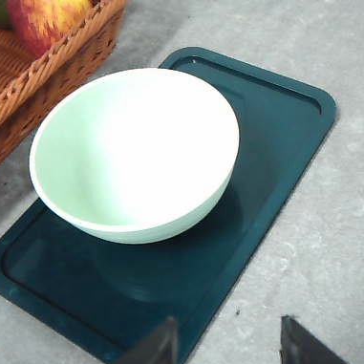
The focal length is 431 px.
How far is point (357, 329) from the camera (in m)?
0.271
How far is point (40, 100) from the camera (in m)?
0.349
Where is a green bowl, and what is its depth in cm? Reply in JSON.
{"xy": [135, 154], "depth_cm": 32.6}
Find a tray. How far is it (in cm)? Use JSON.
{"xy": [276, 143], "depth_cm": 34.2}
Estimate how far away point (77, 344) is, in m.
0.271
